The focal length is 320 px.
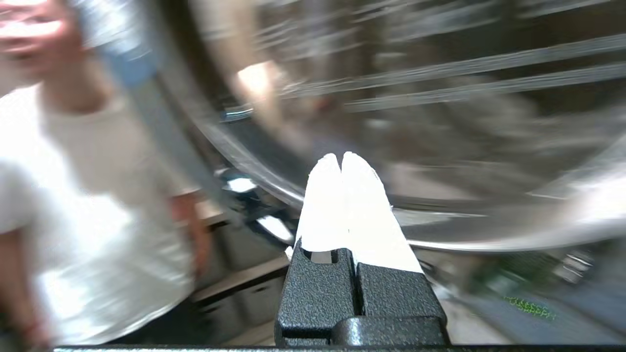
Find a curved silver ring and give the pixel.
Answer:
[274,186]

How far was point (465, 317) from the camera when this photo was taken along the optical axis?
22.26 inches

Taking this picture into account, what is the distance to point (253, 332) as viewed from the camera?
1.597 metres

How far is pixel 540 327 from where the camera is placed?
42.6cm

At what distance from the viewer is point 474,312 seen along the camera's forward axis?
53.5 cm

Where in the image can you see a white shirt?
[92, 209]
